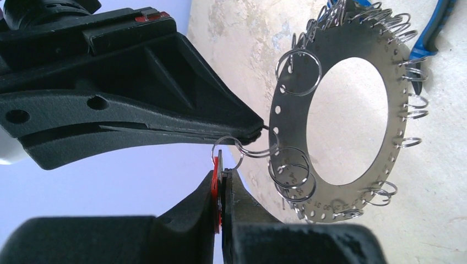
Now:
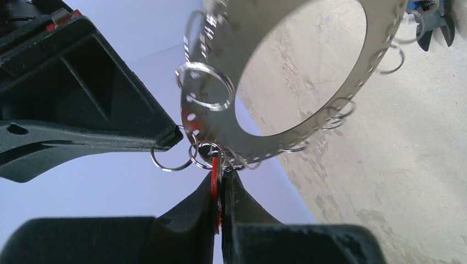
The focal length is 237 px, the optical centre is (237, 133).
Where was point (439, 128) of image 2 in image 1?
[404, 162]
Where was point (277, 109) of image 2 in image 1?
hidden
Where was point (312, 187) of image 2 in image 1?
[280, 211]
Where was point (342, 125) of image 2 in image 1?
[319, 153]
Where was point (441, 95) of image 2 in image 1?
[408, 134]
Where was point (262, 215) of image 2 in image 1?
on the gripper
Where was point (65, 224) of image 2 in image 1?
on the gripper
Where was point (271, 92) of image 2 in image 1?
hidden
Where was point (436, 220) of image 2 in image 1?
[396, 243]
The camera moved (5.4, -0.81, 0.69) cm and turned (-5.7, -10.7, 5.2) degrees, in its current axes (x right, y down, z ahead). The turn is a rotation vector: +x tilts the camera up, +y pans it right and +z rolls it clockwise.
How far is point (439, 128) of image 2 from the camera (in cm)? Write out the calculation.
Match in image 1: (404, 162)
Lens distortion: small
With the camera's turn undone = (404, 162) rotated by (5.7, 10.7, -5.2) degrees = (482, 121)
Disparity in x = 482 - 439 = 43 px
Pixels from centre = 482 - 237 = 245 px
Depth = (focal length * move right - pixels from centre * move ahead) / disparity = (237 * 5.4 - 245 * 0.69) / 43 = (1279.8 - 169.05) / 43 = 1110.75 / 43 = 25.8 cm
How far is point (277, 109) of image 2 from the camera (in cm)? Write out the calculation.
Match in image 1: hidden, so can't triangulate
Depth ≈ 59.6 cm
